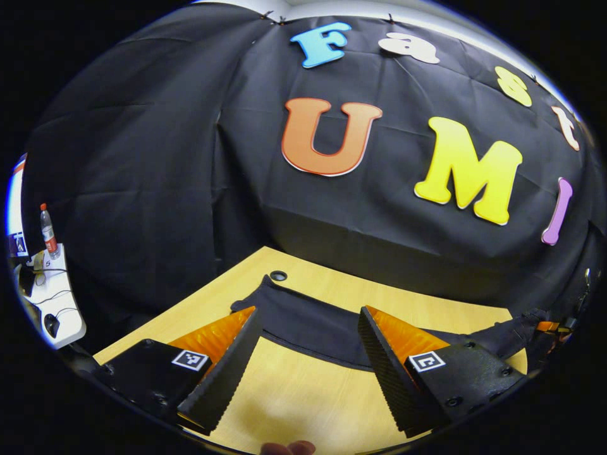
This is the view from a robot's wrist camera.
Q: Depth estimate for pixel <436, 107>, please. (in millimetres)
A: 390 millimetres
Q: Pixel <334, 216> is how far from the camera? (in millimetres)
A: 606 millimetres
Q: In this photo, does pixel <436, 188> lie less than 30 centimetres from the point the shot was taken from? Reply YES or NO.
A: NO
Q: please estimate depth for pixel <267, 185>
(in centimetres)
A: 68.1 centimetres
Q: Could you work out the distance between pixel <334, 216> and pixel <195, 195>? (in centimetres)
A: 52.1 centimetres
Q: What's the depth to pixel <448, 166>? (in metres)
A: 0.429 metres
